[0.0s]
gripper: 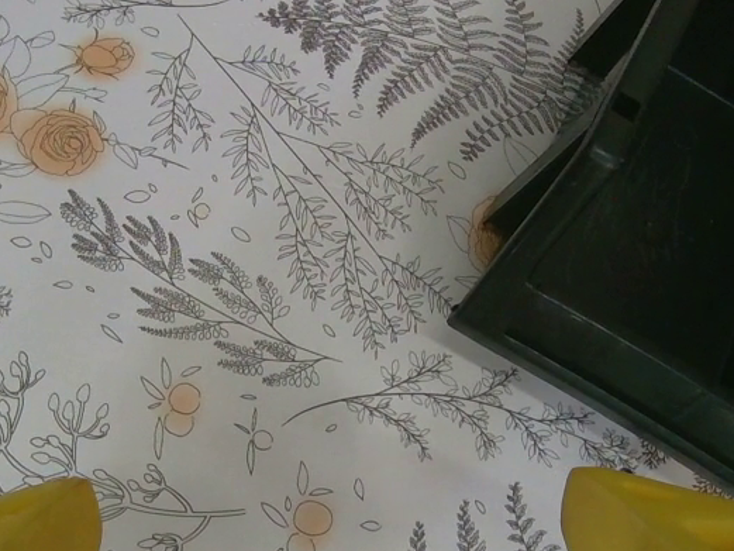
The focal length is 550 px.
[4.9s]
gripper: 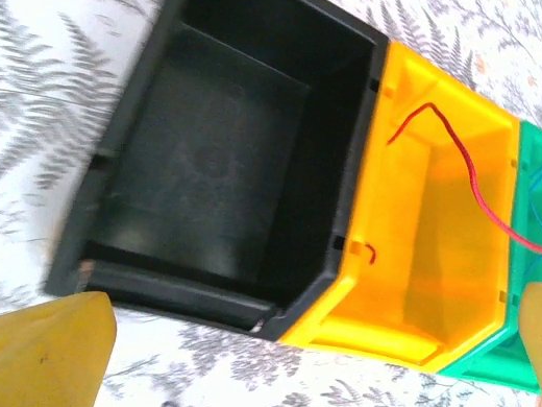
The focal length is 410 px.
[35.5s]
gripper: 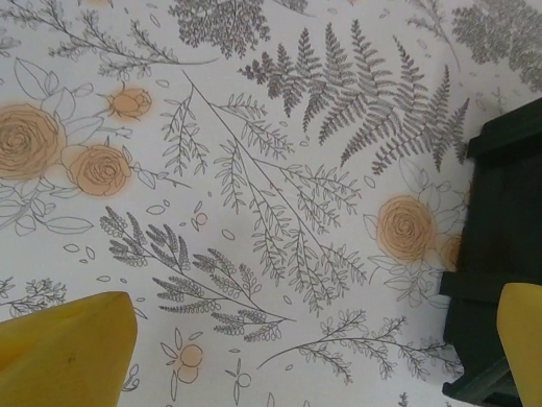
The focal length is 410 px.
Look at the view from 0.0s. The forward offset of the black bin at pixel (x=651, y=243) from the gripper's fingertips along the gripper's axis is 0.140 meters.
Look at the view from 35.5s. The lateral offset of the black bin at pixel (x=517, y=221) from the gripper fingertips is 0.108 meters to the right.
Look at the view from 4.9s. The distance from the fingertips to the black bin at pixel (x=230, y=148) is 0.178 meters.
